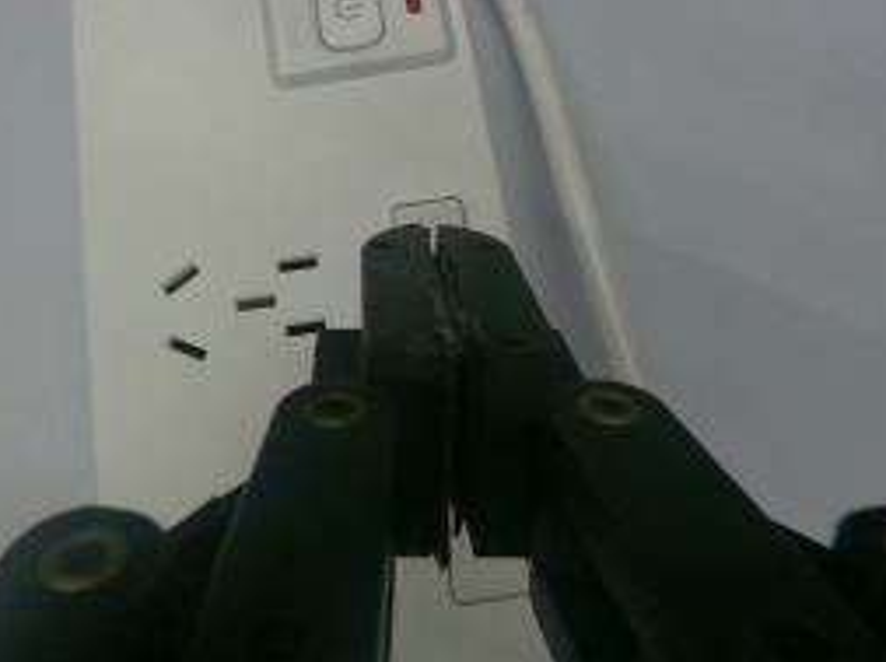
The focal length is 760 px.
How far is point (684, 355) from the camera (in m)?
0.162
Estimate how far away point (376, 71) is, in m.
0.156
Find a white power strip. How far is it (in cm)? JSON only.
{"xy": [278, 103], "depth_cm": 15.6}
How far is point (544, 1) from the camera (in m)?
0.183
